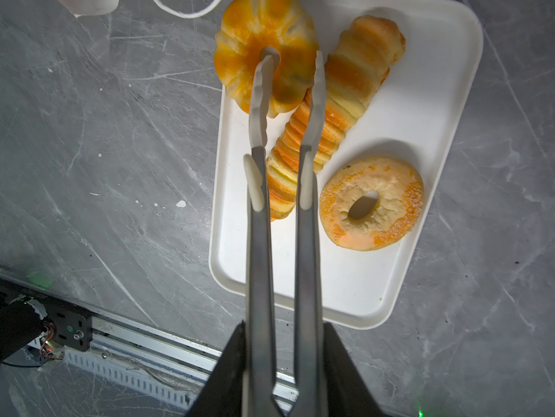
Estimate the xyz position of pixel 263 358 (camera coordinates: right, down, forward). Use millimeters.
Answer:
(-4, 44, 75)

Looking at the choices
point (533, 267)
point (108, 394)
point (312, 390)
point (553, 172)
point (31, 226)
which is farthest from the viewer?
point (108, 394)

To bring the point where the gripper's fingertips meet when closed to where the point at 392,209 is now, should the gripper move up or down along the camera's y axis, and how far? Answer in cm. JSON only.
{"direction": "up", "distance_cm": 4.8}

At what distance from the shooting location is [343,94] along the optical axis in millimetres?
193

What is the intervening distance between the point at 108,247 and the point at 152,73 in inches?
9.12

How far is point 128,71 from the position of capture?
26.2 centimetres

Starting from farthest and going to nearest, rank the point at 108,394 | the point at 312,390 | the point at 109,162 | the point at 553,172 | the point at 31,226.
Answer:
the point at 108,394
the point at 31,226
the point at 109,162
the point at 553,172
the point at 312,390

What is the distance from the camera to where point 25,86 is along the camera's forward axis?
0.29 metres

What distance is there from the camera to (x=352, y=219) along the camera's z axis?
0.23 metres

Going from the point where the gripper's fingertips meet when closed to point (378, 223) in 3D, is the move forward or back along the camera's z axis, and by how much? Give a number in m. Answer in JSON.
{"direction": "forward", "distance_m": 0.117}

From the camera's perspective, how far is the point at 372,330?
28.8cm

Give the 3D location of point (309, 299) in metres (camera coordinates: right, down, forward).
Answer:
(0.011, 0.029, 0.080)

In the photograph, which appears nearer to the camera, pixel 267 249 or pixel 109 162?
pixel 267 249

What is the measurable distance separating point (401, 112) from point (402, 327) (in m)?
0.23

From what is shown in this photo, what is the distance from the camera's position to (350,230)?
0.714 feet

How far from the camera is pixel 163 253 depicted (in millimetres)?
320

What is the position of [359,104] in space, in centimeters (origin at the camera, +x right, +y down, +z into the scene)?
(7.1, -8.5, 19.8)

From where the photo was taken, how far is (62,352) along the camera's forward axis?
407 mm

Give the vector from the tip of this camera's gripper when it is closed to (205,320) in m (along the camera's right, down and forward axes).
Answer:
(-0.102, 0.101, 0.241)

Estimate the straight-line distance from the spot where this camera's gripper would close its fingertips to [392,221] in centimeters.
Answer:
15.7

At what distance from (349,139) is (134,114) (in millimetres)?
247

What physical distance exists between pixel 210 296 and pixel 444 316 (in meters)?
0.29

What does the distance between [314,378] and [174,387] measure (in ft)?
1.36

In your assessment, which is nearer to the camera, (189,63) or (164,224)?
(189,63)

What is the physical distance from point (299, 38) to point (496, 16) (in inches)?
6.77

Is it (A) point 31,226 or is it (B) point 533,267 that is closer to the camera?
(B) point 533,267

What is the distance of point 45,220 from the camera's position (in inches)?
13.69
